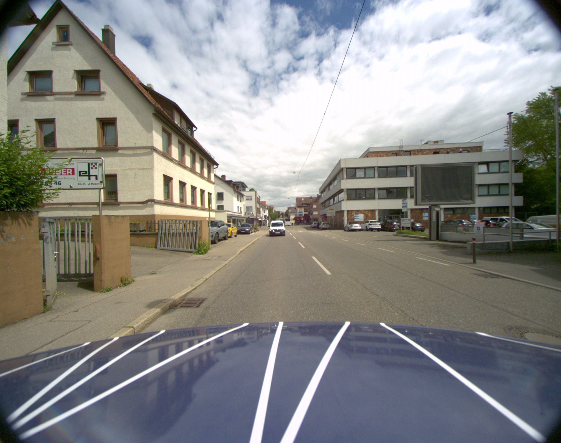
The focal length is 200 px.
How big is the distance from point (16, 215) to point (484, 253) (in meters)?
13.2

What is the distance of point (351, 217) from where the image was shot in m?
33.9

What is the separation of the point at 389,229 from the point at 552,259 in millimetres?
22479

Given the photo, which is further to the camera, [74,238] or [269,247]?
[269,247]

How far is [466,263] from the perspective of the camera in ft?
24.2

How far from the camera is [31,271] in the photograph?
303 centimetres

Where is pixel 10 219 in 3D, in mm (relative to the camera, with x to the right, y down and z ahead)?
(-3911, -58, 2842)

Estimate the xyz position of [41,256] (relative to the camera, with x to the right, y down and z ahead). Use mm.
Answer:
(-3931, 533, 3219)

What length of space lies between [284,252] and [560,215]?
37.1ft

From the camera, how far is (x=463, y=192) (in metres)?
13.6

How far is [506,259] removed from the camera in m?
7.43

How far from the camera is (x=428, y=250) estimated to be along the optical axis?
34.3ft

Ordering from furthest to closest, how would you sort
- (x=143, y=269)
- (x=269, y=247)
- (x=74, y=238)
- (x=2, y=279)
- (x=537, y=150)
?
(x=537, y=150), (x=269, y=247), (x=143, y=269), (x=74, y=238), (x=2, y=279)

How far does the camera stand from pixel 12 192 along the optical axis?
9.35 ft

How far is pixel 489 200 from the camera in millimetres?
31436

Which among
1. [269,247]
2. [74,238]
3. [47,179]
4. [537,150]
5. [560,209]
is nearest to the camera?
[47,179]

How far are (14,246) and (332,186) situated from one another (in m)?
47.1

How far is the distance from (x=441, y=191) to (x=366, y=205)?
64.7ft

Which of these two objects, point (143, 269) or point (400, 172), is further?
point (400, 172)

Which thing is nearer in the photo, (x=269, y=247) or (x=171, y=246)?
(x=171, y=246)

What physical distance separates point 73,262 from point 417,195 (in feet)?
58.0

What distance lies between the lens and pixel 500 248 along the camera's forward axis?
26.1 feet

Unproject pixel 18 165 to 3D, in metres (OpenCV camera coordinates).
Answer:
(-4.00, -0.88, 3.00)
